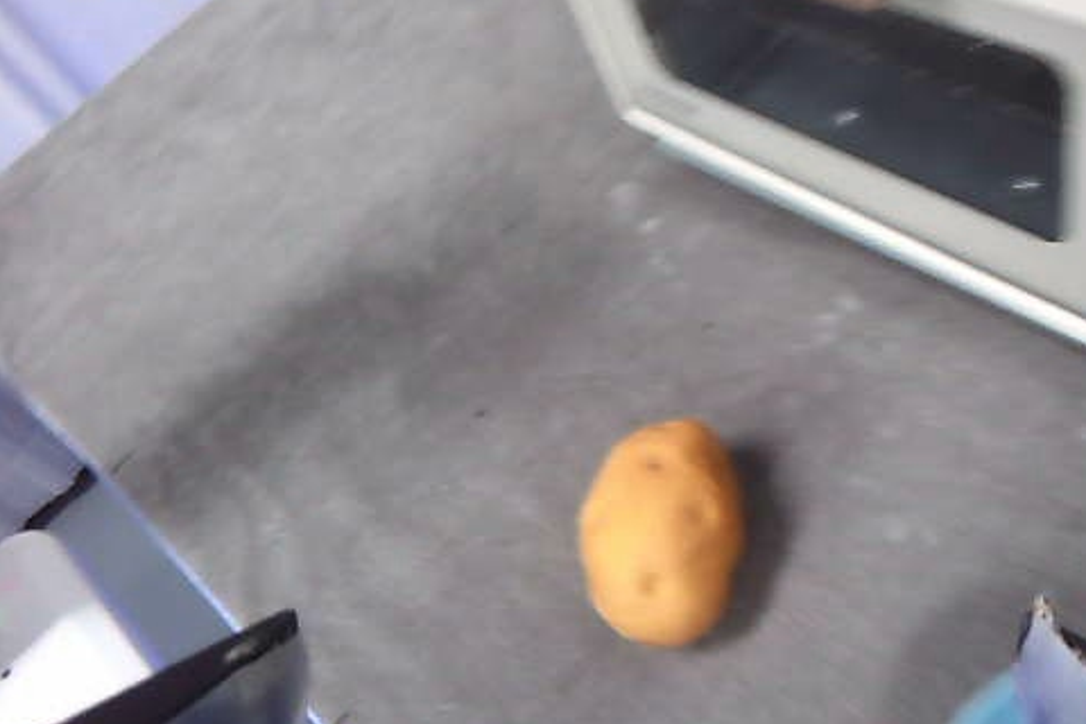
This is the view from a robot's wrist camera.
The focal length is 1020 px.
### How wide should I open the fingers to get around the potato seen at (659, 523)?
Probably around 65 mm.

